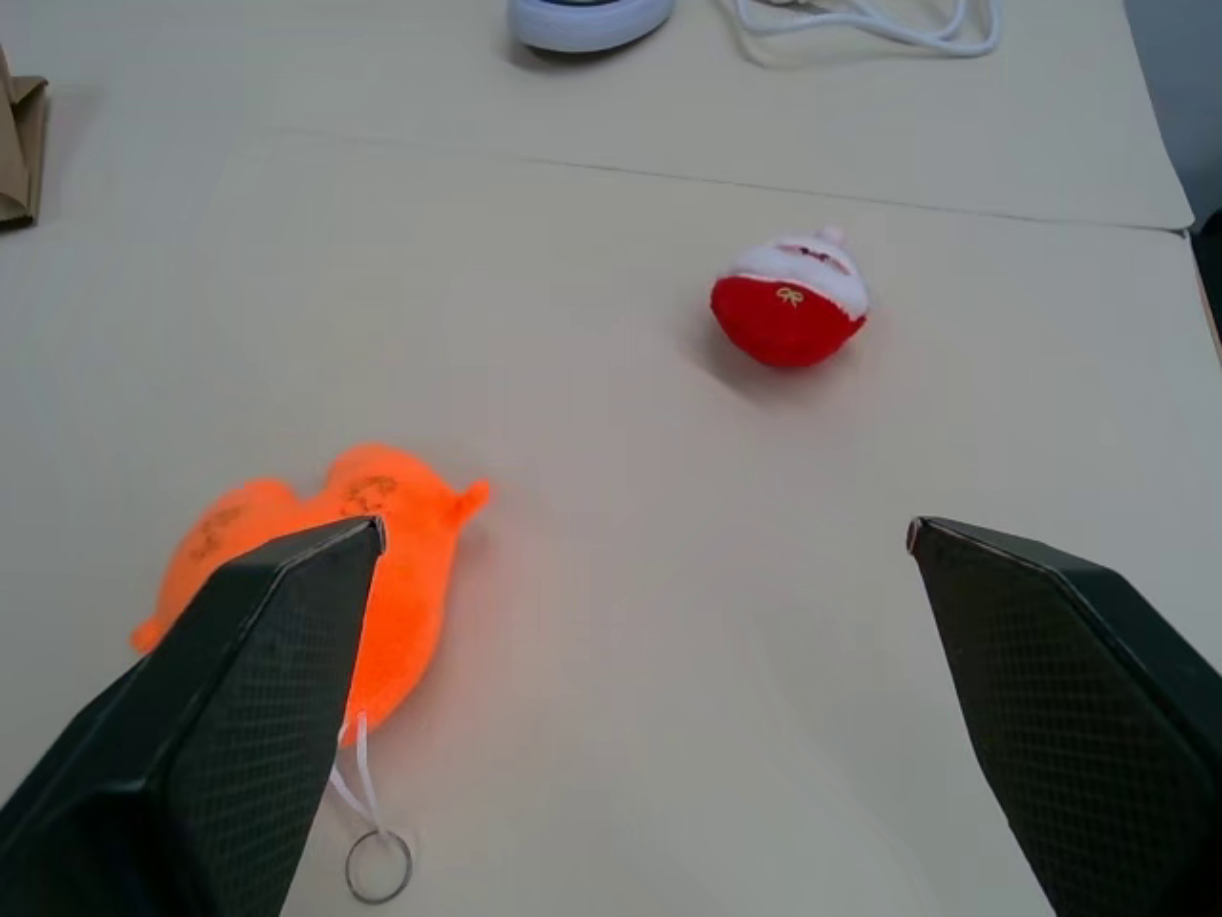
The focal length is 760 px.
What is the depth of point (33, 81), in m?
0.41
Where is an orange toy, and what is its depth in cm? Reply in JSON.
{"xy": [384, 482], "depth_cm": 22.5}
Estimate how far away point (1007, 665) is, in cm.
7.9
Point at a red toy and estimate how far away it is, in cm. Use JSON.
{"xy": [791, 300], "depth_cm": 26.3}
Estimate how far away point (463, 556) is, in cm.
25.4
